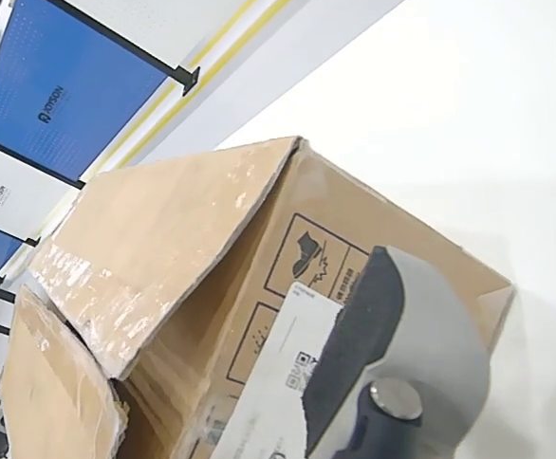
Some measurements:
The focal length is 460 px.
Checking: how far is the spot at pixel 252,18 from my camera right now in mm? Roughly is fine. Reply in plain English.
Estimated at 2294mm.
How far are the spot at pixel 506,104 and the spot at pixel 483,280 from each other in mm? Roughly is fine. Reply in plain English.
About 133mm, straight-line.
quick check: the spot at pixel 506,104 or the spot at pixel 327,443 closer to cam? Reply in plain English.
I'd say the spot at pixel 327,443.
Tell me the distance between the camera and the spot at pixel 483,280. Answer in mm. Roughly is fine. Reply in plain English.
267mm, roughly.
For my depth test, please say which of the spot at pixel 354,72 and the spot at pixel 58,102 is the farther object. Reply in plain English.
The spot at pixel 58,102 is further.
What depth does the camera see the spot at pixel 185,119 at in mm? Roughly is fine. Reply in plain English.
It's about 2534mm away.
